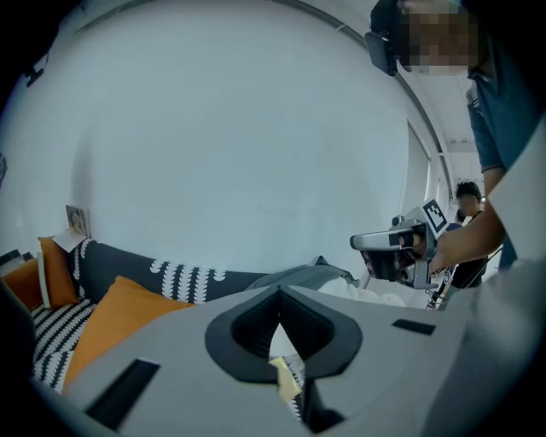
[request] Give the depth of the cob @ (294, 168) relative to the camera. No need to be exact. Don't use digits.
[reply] not in this picture
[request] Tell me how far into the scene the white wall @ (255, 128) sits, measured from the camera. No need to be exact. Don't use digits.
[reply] eighteen inches
